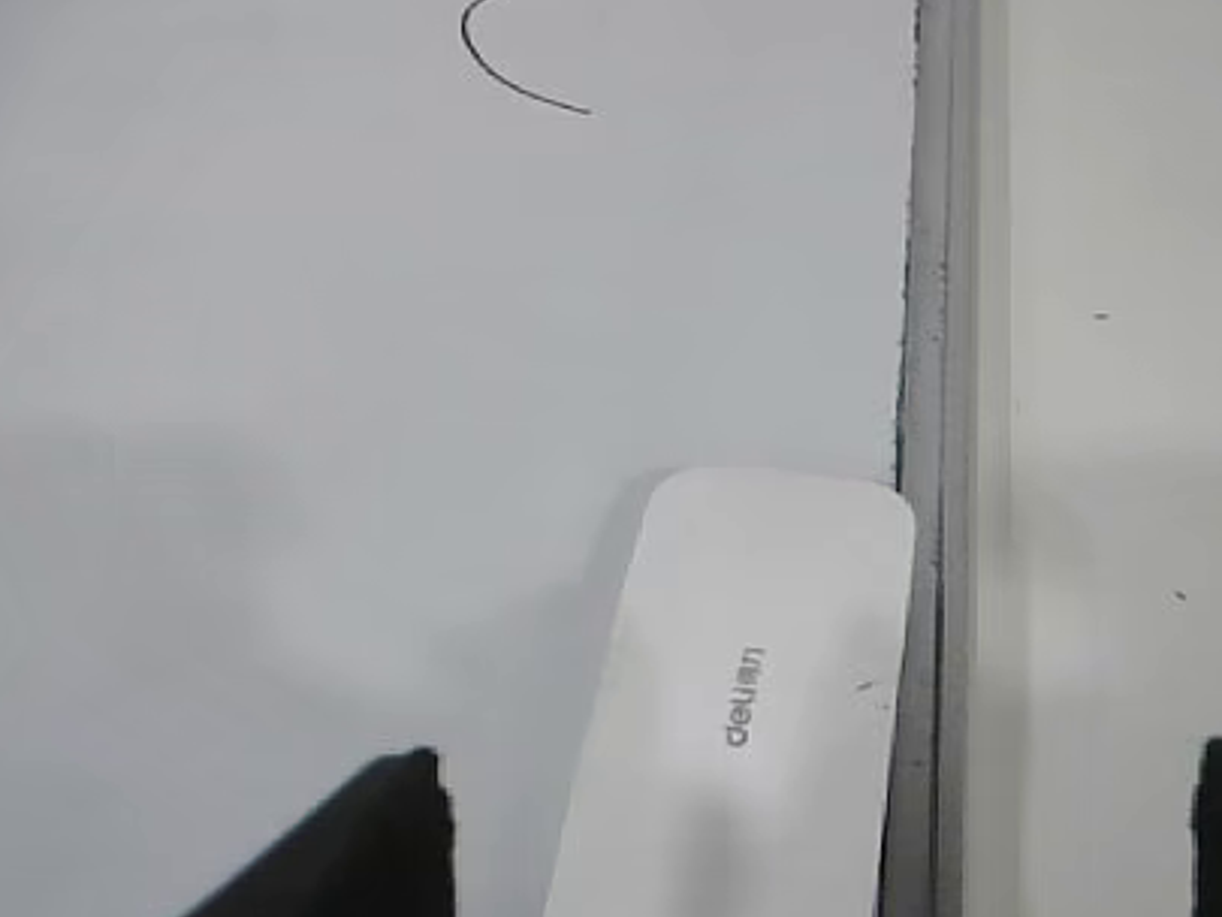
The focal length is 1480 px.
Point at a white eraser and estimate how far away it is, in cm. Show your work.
Position in the image: (737, 761)
Opposite edges: (582, 745), (884, 787)
Apparent span = √((884 − 582)² + (787 − 745)²) = 305 px
Actual span ≈ 6.4 cm
Distance = focal length × actual span / apparent span = 1480 × 6.4 / 305 = 31.1 cm
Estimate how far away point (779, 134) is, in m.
0.431
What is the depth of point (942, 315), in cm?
39.7
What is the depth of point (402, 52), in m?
0.451
